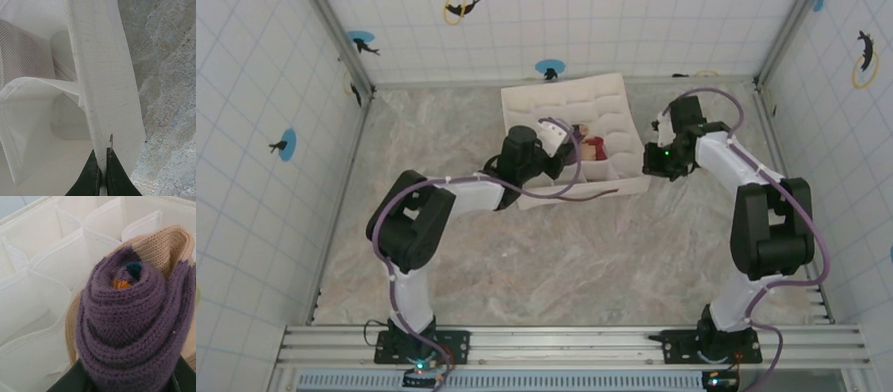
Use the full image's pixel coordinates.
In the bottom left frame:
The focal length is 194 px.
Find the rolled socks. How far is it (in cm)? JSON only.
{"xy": [133, 318], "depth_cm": 6.2}
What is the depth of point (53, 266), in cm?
21.7
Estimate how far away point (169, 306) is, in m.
0.07
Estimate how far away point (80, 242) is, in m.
0.22
